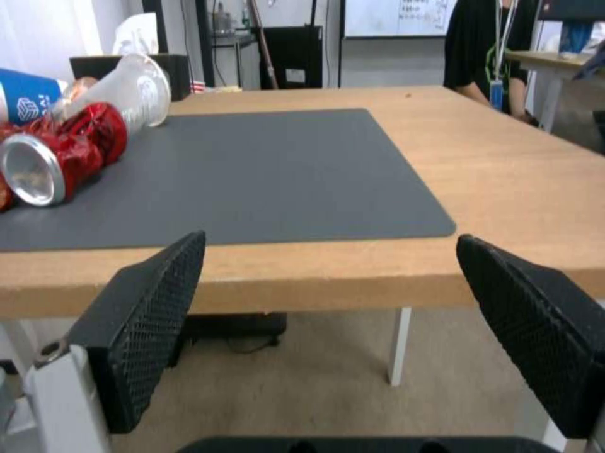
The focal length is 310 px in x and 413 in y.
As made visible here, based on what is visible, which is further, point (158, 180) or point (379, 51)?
point (379, 51)

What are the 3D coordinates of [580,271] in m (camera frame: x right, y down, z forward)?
(0.173, 0.021, 0.188)

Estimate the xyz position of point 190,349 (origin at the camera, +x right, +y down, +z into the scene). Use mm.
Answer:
(-429, 348, 1149)

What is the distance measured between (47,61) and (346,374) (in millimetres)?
1074

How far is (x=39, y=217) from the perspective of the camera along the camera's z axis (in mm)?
270

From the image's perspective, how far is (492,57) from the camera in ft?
5.124

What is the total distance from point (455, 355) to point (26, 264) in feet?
3.942

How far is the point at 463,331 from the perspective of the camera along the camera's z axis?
118.5cm

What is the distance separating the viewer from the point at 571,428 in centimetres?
7.1

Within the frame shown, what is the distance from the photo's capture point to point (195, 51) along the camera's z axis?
1.317 m

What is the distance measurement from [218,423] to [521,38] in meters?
1.911

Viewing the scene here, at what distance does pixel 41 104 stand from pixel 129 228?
0.386m

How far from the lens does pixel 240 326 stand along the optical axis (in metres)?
1.139

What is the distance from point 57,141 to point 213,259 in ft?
0.680

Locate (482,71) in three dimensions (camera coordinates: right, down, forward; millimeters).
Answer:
(934, -611, 1581)

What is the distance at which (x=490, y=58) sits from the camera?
1563 millimetres

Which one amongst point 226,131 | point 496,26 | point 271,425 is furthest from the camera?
point 496,26

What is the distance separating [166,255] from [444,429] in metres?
1.032

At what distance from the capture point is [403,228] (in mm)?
236

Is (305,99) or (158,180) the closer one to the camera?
(158,180)

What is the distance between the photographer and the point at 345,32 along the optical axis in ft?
7.606

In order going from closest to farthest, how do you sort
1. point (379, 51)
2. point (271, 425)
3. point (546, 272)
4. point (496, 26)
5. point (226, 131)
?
point (546, 272) < point (226, 131) < point (271, 425) < point (496, 26) < point (379, 51)

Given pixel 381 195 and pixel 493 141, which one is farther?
pixel 493 141
